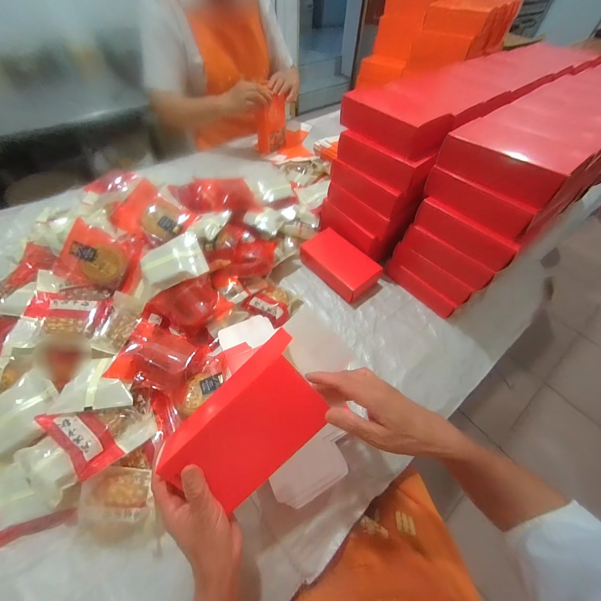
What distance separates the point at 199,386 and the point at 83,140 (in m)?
1.712

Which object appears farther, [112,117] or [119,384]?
[112,117]

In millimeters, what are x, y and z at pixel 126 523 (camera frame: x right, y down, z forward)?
(-217, 279, 326)

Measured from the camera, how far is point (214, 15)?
0.775 meters

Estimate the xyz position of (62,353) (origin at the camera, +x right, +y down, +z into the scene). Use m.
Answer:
(-0.368, 0.081, 0.404)

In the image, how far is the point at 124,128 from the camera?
1495 millimetres

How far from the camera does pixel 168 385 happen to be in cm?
41.7

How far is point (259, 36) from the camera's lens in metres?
0.858

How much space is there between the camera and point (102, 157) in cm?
148.4

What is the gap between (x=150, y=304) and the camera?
1.594 ft

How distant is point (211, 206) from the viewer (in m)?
0.560

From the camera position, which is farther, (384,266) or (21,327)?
(384,266)

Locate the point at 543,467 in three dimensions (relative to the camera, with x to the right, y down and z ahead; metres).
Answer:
(1.368, 0.943, 1.475)

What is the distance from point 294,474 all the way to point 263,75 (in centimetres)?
118.2

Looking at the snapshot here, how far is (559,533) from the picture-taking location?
0.782ft

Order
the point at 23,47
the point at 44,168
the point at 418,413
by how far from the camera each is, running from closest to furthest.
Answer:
the point at 418,413
the point at 44,168
the point at 23,47

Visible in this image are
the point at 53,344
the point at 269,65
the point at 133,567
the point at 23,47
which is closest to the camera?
the point at 133,567

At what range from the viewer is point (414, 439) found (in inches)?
9.80

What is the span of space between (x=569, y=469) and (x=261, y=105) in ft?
7.201

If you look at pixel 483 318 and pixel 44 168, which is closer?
pixel 483 318

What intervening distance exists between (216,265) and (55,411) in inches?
12.67

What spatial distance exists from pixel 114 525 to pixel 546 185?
27.28 inches

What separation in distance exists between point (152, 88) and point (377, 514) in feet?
4.010
